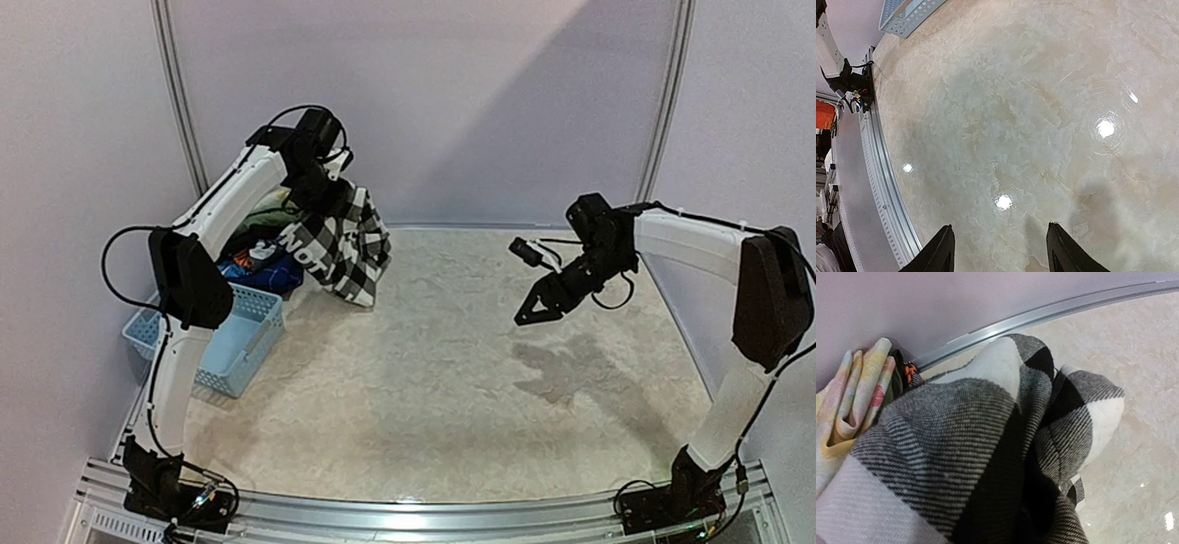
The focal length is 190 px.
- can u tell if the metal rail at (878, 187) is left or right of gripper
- left
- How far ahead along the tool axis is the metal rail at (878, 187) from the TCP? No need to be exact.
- 10 inches
